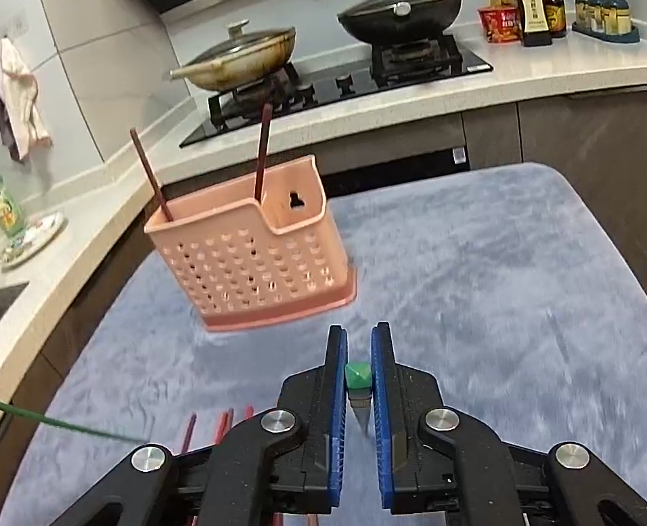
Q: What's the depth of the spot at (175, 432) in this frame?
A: 0.368 m
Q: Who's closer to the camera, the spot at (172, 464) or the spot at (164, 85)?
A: the spot at (172, 464)
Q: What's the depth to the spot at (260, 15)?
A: 1.174 m
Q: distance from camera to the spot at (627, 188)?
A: 0.806 m
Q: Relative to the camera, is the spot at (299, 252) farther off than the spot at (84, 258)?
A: no
